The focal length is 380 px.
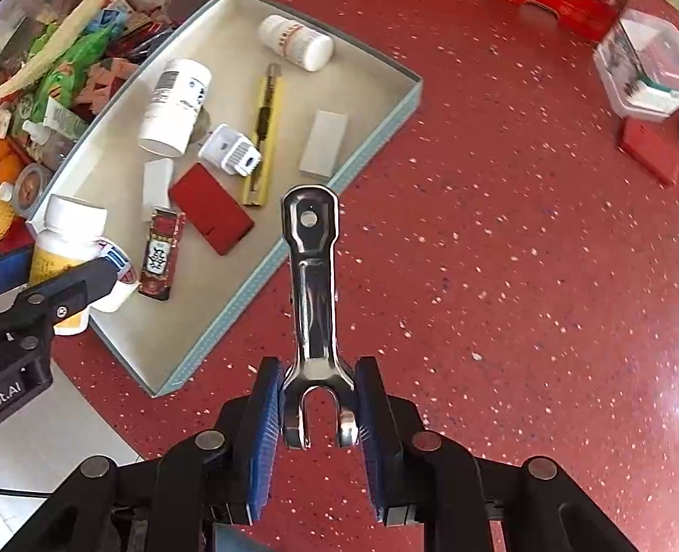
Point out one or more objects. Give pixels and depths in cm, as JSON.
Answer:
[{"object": "shiny metal spring clip", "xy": [313, 293], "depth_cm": 11.4}, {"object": "small patterned red box", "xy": [162, 254], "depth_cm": 25.3}]

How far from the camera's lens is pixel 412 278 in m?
0.256

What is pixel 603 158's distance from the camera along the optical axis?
0.249 meters

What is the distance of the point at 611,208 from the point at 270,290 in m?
0.276

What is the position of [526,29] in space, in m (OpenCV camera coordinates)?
(0.176, -0.225, 0.267)

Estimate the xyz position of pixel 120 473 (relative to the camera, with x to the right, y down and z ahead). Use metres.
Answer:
(-0.046, 0.043, 0.064)

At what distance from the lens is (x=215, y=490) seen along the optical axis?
0.065 metres

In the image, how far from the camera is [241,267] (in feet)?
0.866

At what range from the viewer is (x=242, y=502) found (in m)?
0.062

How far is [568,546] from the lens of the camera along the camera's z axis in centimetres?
4.4

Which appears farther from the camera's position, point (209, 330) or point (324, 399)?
point (324, 399)

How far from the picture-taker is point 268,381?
0.341 ft

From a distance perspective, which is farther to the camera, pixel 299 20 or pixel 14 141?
pixel 14 141

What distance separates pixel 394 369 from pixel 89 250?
19.9cm

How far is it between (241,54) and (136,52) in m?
0.414

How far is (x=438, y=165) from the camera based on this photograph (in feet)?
0.863

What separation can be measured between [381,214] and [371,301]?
0.060 meters

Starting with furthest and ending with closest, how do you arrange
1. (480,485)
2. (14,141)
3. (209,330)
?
1. (14,141)
2. (209,330)
3. (480,485)
